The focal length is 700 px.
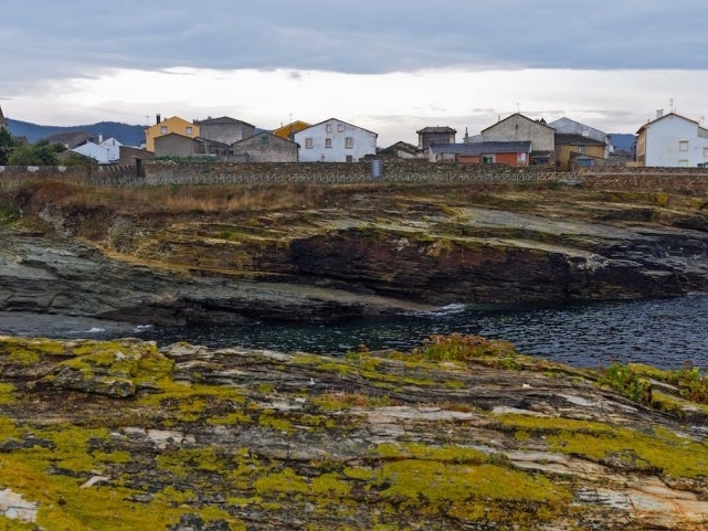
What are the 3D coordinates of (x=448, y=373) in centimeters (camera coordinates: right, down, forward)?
(229, 261, 1684)

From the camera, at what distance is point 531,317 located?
51980mm

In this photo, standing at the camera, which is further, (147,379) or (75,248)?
(75,248)

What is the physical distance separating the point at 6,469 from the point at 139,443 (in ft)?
7.54

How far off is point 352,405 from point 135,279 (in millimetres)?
42875

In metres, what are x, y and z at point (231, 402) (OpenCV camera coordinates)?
(-2.39, 2.67, 13.60)

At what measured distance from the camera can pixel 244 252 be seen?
56.4 m

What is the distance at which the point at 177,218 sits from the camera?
6148 cm

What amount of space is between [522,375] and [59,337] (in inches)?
1488

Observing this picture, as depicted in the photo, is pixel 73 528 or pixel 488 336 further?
pixel 488 336

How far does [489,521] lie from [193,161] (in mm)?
71310

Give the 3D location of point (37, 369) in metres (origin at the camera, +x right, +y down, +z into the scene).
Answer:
(-6.57, 2.15, 14.46)

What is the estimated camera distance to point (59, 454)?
11247 millimetres

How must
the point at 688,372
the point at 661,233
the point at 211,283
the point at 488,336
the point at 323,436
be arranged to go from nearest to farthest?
the point at 323,436
the point at 688,372
the point at 488,336
the point at 211,283
the point at 661,233

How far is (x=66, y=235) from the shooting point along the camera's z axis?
5958 centimetres

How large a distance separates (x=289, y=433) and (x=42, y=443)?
415 cm

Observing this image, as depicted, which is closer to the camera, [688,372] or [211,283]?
[688,372]

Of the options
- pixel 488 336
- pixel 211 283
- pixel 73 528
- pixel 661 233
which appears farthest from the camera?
pixel 661 233

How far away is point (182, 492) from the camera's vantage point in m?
10.7

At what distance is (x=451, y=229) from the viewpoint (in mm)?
60641

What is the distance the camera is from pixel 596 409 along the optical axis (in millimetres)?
14943

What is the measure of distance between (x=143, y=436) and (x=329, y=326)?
39.0m

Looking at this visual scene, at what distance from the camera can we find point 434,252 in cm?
5826
